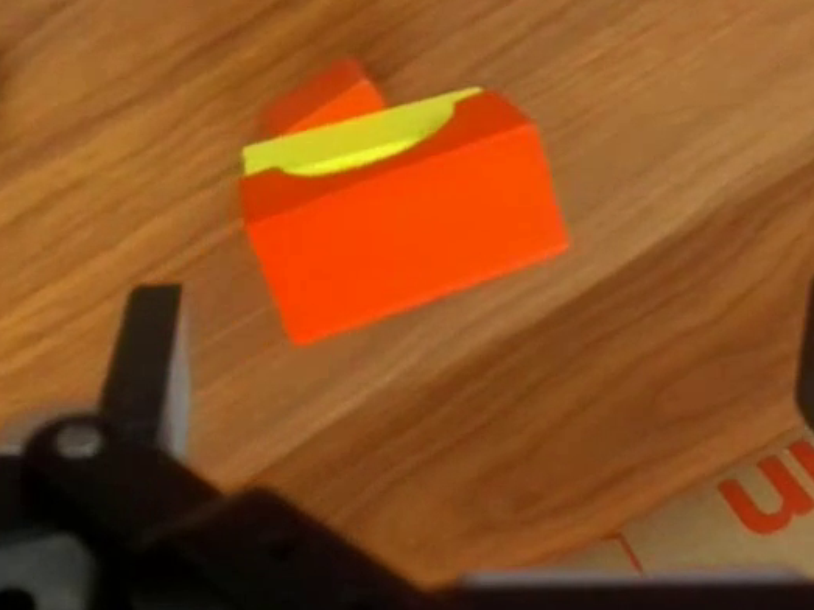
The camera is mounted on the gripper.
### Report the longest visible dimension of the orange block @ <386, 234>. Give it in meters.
0.059 m

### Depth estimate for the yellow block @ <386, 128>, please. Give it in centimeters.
25.7 cm

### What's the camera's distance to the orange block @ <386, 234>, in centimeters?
22.2 cm

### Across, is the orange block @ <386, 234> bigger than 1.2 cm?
yes

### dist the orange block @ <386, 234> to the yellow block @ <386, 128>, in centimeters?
4.2 cm

